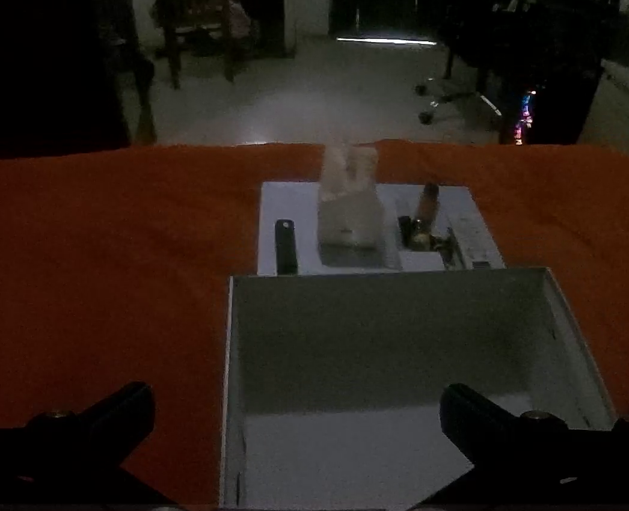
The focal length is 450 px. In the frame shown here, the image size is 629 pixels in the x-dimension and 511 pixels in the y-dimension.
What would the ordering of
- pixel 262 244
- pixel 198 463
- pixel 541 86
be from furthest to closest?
1. pixel 541 86
2. pixel 262 244
3. pixel 198 463

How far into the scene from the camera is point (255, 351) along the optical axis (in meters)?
0.504

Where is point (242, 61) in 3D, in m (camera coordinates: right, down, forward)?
(-0.460, -1.259, 2.691)

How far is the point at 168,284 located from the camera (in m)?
0.593

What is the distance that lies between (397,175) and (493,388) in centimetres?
46.3

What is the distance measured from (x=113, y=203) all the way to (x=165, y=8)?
2.091 metres

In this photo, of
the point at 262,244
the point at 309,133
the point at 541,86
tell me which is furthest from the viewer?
the point at 309,133

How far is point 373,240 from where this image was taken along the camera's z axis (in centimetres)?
62.2

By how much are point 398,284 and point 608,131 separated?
3.875 ft

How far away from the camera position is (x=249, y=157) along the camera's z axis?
836 mm

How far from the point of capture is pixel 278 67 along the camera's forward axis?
262.4 cm

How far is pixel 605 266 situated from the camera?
26.59 inches

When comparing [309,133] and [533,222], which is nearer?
[533,222]

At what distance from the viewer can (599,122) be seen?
1199 mm

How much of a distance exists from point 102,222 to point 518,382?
65.6 centimetres

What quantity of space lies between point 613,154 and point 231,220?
981mm

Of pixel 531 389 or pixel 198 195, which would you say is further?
pixel 198 195

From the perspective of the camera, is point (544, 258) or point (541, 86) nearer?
point (544, 258)

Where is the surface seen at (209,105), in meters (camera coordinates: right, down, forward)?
(-0.550, -0.799, 2.244)

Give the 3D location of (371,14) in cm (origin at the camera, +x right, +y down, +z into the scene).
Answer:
(40.1, -165.9, 275.6)

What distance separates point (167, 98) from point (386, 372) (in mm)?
2287

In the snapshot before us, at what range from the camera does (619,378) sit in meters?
0.508

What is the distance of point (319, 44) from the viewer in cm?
292.0
